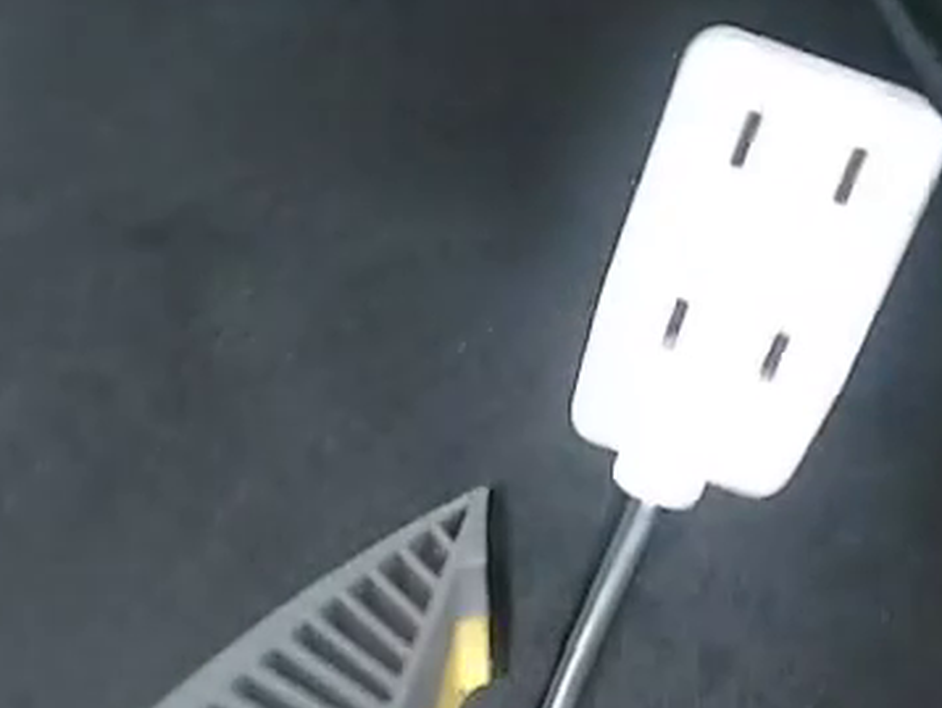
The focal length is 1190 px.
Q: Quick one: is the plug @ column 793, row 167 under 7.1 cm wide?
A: Yes.
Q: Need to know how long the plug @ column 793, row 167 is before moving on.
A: 6.0 cm.
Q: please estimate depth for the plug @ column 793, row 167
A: 14.2 cm.
